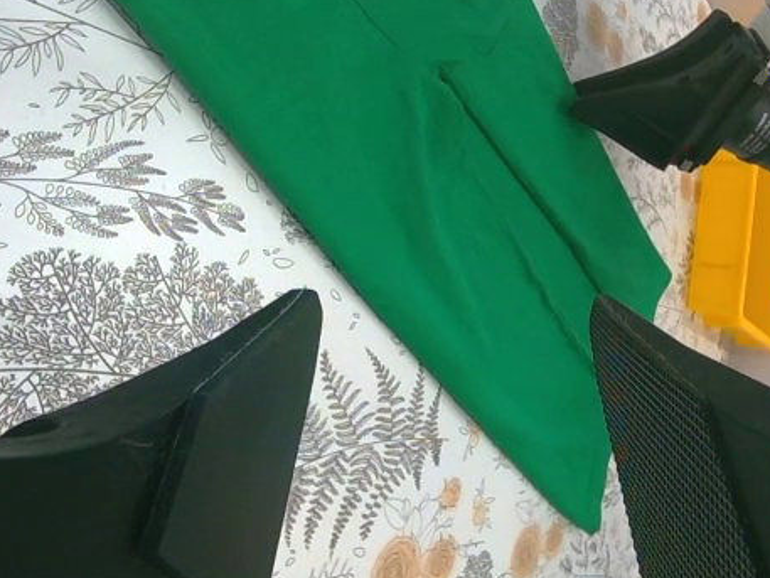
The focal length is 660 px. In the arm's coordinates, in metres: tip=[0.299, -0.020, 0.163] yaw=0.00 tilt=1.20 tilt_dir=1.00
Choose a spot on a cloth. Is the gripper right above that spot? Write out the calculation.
Cloth: pixel (486, 235)
Where the gripper would land: (118, 279)
Error right in the picture ≈ 0.222 m
Error up in the picture ≈ 0.018 m
Picture right, in the arm's axes = (cos(yaw), sin(yaw)) = (cos(0.00), sin(0.00)) = (1.000, 0.000)
Picture up, in the arm's axes = (-sin(yaw), cos(yaw)) = (0.000, 1.000)
Move = error right × picture right + error up × picture up = 0.222 × (1.000, 0.000) + 0.018 × (0.000, 1.000) = (0.222, 0.018) m
New position = tip + move = (0.299, -0.020) + (0.222, 0.018) = (0.521, -0.002) m
Distance to move = √(0.222² + 0.018²) = 0.223 m
Lined up (within 0.02 m)? 0.223 ≥ 0.02, so no
